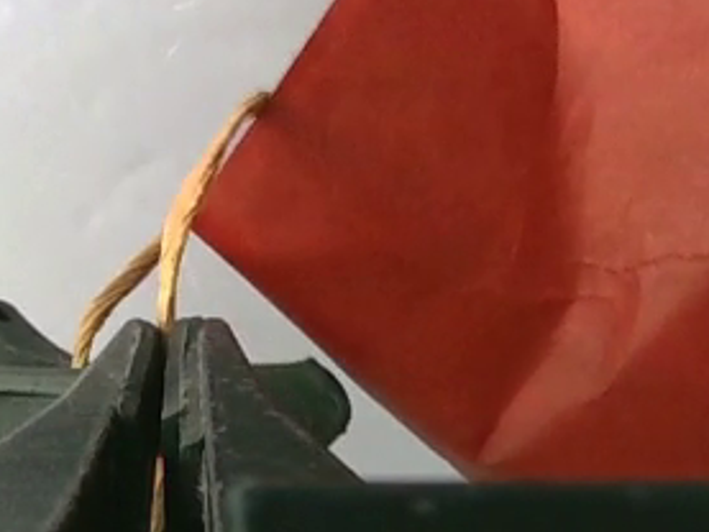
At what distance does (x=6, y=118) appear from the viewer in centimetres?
48.6

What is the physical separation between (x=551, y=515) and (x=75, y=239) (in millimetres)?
510

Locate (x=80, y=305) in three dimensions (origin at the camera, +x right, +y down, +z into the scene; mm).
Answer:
(-150, 22, 540)

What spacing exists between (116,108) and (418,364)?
1.099 ft

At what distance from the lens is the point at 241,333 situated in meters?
0.563

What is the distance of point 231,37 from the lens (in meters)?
0.491

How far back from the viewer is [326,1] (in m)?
0.493

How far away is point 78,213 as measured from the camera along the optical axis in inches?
20.29

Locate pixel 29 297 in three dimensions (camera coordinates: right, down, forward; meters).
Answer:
(-0.177, 0.018, 0.532)

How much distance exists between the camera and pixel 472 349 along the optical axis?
203 millimetres

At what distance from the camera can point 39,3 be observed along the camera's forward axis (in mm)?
465

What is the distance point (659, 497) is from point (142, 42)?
476 millimetres

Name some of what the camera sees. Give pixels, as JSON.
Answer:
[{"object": "cord handle", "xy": [172, 239]}]

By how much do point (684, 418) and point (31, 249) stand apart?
1.332 feet

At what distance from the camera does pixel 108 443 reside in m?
0.095
